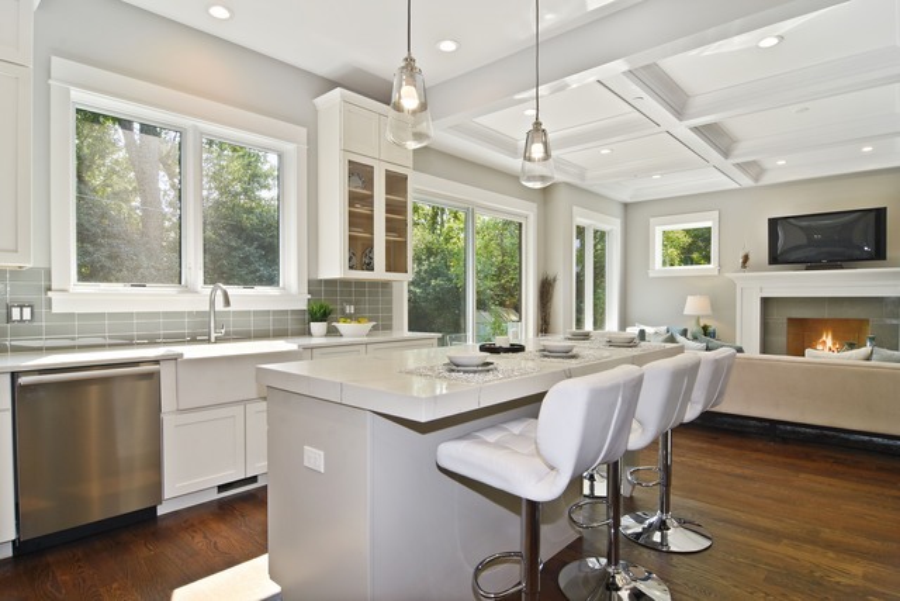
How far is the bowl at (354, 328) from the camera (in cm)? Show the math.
Edge pixels: (332, 325), (375, 325)
True span ≈ 35.5 cm
Span in pixels = 375 - 332 = 43 px
Focal length ≈ 450 px
Distance from the camera = focal length × true span / span in pixels = 450 × 35.5 / 43 = 371.5 cm
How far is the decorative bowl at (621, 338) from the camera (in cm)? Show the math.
Edge pixels: (606, 337), (637, 337)
True span ≈ 20.5 cm
Span in pixels = 637 - 606 = 31 px
Distance from the camera = focal length × true span / span in pixels = 450 × 20.5 / 31 = 297.6 cm
